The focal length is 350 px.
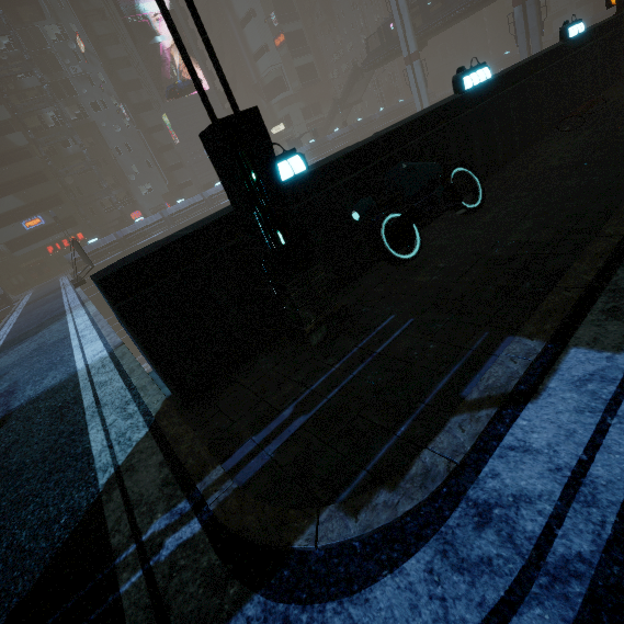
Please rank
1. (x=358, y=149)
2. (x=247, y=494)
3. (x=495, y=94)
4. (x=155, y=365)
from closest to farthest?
(x=247, y=494)
(x=155, y=365)
(x=358, y=149)
(x=495, y=94)

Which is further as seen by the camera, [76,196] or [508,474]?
[76,196]

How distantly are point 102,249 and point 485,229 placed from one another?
4346cm

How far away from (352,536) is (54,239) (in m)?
54.4

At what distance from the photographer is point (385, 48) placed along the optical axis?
49816 millimetres

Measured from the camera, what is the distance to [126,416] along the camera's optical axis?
5.22m

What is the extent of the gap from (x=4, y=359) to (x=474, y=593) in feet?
51.0

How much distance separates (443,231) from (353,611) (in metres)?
6.04

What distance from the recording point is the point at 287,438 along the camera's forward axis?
3.54 meters

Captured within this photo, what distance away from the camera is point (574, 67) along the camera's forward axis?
1037 centimetres

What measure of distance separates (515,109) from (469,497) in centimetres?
978

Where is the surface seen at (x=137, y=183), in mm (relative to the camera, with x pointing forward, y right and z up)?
(51312, -26158, 19312)

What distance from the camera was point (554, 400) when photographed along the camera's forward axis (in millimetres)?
2810

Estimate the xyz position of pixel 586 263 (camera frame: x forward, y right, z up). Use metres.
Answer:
(4.10, 3.15, 0.56)

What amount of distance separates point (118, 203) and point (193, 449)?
5742 centimetres

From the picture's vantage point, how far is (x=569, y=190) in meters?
6.10

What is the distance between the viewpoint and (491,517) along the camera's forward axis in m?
2.27

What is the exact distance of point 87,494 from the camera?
398 cm

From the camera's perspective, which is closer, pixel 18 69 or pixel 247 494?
pixel 247 494

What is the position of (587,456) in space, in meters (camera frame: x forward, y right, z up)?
(2.37, 1.79, -0.94)

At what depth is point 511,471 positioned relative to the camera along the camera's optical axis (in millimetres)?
2476

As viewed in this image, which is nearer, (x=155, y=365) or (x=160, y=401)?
(x=155, y=365)

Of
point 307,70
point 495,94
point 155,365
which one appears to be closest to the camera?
point 155,365
